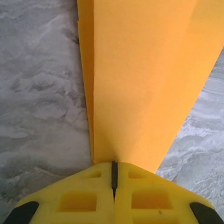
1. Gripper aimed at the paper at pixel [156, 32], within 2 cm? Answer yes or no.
No
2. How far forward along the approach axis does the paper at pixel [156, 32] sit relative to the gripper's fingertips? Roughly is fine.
0.02 m
